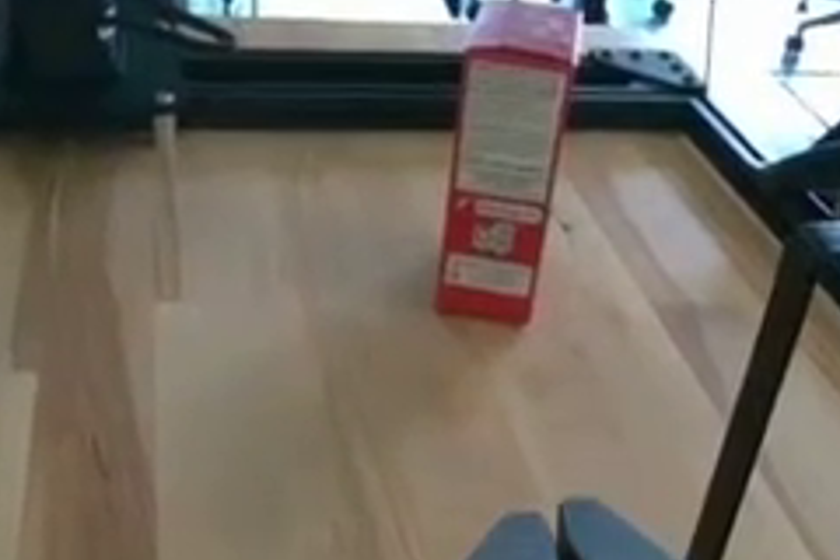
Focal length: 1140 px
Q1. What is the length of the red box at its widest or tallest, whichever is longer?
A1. Roughly 13.2 cm

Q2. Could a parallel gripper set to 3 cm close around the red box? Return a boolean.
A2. False

